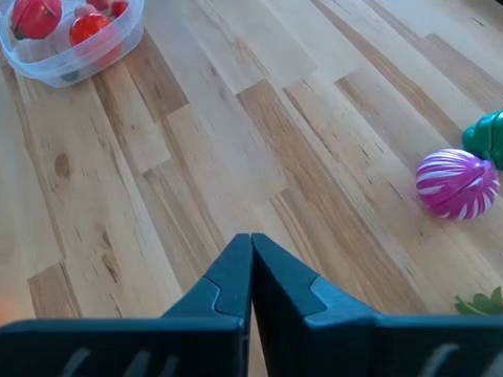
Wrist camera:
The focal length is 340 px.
Query: Scanning this image right to left, as in Arabic, would you reach the green toy pepper seen at 502,139 before or after the centre?
Result: before
Query: If a tool sits on the left side of the magenta-pink striped toy ball in the camera's view and pushes it sideways, will the magenta-pink striped toy ball move away from the gripper?
Result: yes
